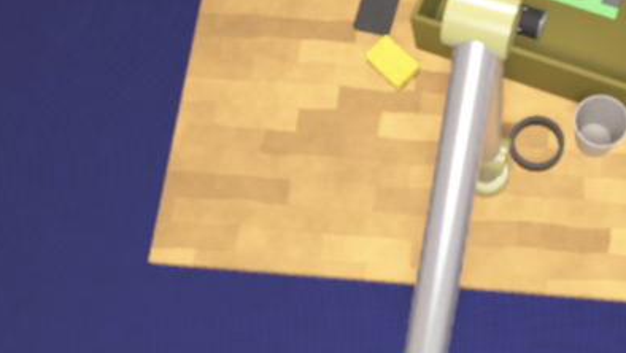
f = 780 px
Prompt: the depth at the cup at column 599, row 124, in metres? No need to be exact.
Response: The cup at column 599, row 124 sits about 1.3 meters away.

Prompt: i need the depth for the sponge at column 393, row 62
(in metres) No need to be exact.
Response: 1.4 meters from the camera.

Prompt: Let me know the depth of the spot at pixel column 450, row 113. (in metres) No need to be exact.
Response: Maybe 0.8 meters.

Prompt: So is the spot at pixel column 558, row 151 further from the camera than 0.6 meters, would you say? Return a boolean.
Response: True

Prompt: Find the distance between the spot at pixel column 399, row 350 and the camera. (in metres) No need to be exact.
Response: 2.0 meters or so.

